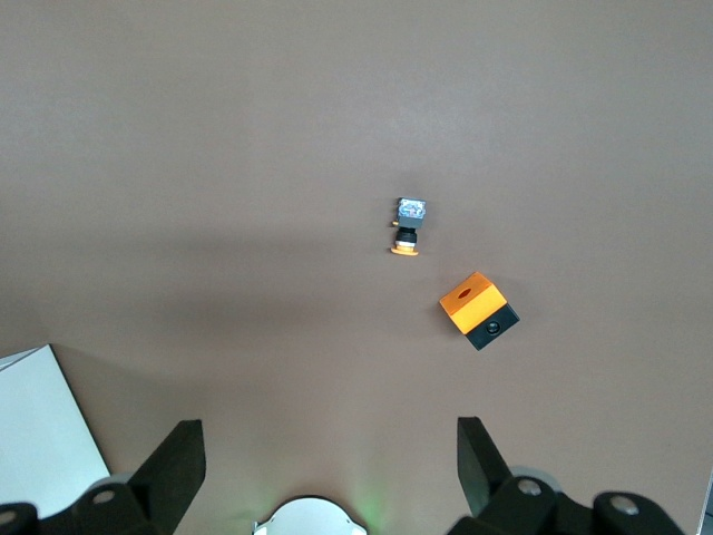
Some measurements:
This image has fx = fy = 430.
In the gripper's forward direction, the gap from the tips to the orange block measures 40.0 cm.
Horizontally, the orange block is offset from the gripper to the right.
